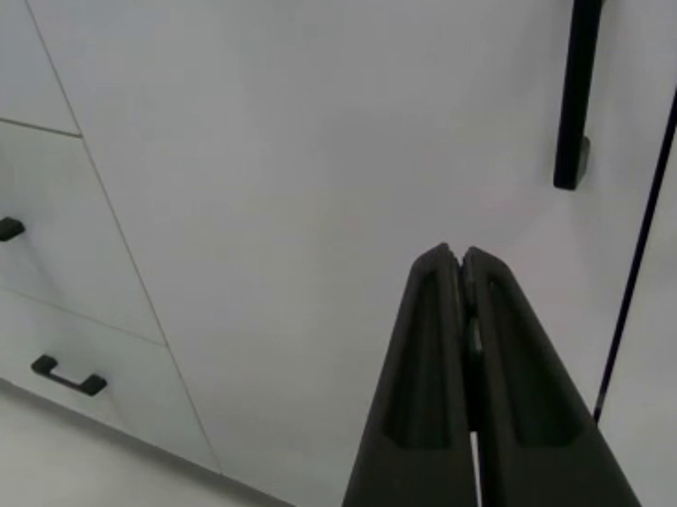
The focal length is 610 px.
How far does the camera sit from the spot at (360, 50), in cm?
30.4
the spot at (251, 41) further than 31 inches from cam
no
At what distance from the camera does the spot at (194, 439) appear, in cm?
70.5
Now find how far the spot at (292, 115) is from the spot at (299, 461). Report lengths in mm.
382
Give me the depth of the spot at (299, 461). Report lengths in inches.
23.7
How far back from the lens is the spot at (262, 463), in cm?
65.0
